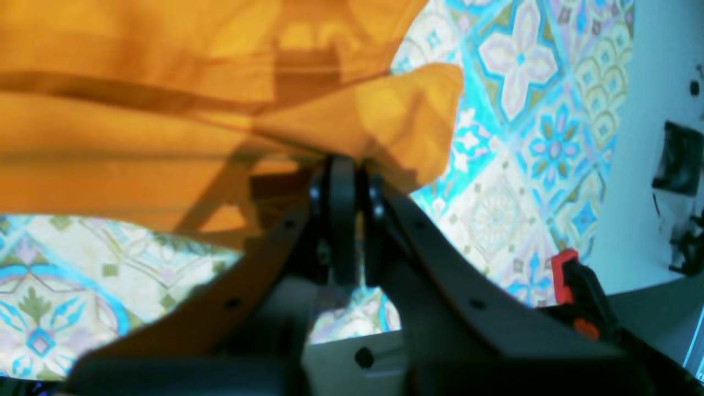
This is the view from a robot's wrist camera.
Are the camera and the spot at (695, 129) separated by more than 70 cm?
No
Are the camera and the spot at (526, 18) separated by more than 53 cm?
No
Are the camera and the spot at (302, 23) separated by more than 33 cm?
No
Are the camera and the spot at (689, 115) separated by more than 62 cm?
No
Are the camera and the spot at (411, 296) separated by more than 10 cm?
No
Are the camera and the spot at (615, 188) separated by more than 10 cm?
Yes
